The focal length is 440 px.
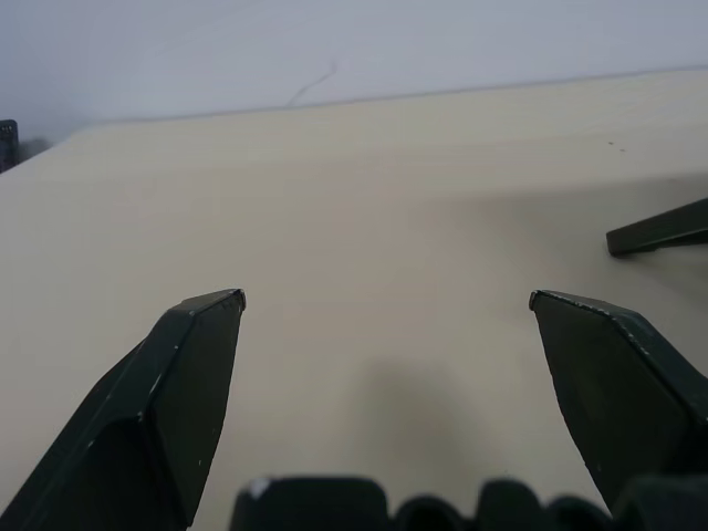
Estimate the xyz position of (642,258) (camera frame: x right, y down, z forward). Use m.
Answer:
(0.137, -0.004, 0.207)

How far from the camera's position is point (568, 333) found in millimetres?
87

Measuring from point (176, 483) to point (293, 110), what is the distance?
505mm

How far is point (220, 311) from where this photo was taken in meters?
0.087

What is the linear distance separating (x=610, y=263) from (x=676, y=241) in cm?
2.8

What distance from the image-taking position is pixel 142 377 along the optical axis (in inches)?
2.44

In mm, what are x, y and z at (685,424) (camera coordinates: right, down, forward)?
(45, 22, 59)

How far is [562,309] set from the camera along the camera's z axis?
0.090m

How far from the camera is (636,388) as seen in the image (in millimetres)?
67

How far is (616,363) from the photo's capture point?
7.1cm

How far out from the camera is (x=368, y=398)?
0.432 feet

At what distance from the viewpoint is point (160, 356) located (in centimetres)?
6.5

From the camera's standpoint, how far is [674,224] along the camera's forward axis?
0.174m

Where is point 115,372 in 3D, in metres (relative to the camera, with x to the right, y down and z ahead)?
(-0.035, 0.016, 0.064)
